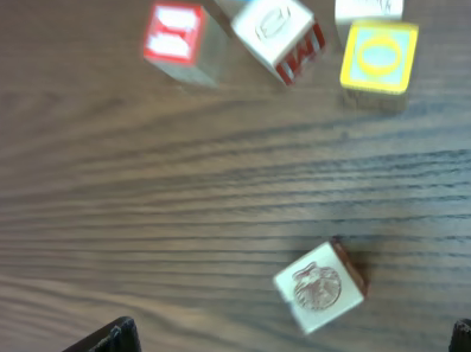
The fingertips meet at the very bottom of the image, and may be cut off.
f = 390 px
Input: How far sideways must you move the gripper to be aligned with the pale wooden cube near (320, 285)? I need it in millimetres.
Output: For the pale wooden cube near (320, 285): 12 millimetres to the right.
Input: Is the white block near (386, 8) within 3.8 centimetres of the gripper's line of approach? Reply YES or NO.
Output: NO
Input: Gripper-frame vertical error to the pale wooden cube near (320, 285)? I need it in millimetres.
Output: The TCP, moving up or down in gripper coordinates to center on the pale wooden cube near (320, 285), needs to go 32 millimetres down.
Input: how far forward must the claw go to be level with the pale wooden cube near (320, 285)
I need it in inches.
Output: Looks like 2.5 inches.
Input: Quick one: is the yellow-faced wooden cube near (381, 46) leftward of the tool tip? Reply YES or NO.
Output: NO
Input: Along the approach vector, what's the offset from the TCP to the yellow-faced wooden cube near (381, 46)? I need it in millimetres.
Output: The yellow-faced wooden cube near (381, 46): 109 millimetres.
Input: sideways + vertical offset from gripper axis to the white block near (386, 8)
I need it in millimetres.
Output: The sideways and vertical offset from the gripper's axis to the white block near (386, 8) is 41 millimetres to the right and 77 millimetres up.
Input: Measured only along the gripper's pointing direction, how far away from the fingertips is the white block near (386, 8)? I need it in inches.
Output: 4.6 inches more.
